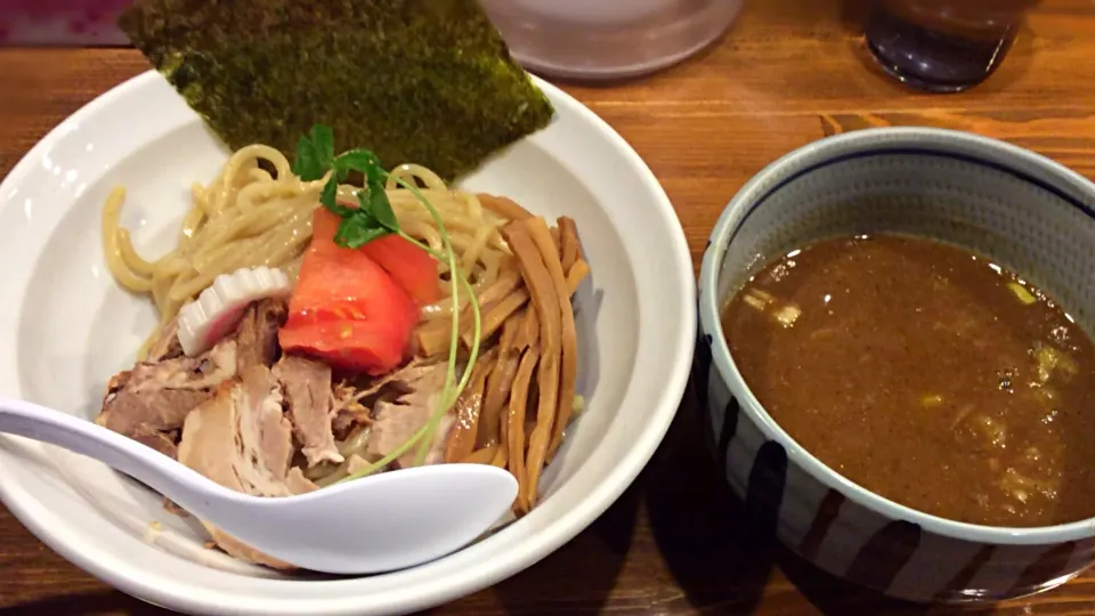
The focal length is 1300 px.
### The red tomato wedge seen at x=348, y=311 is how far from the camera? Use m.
Roughly 0.387m from the viewpoint.

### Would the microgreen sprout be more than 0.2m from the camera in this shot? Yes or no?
yes

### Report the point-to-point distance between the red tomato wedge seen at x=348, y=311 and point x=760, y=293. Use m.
Around 0.122m.

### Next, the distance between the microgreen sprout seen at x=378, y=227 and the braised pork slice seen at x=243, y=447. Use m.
roughly 0.078m

